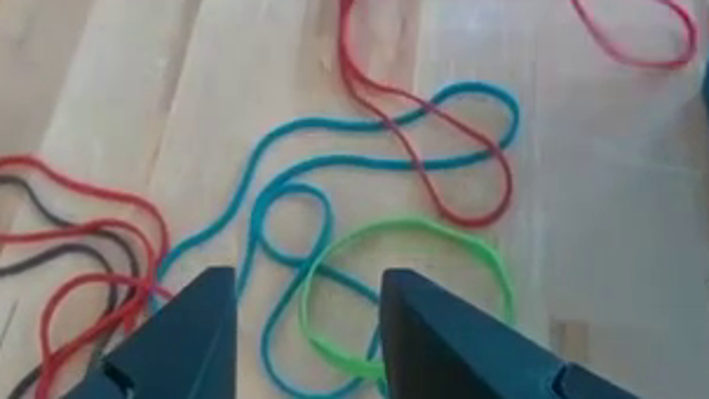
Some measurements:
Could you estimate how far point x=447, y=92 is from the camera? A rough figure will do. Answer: 27 centimetres
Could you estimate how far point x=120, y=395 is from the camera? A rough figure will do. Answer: 7 centimetres
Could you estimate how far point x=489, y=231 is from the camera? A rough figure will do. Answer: 24 centimetres
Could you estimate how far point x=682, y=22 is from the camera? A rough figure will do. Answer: 28 centimetres
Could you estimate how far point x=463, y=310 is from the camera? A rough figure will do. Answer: 9 centimetres
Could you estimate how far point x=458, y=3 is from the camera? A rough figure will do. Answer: 29 centimetres
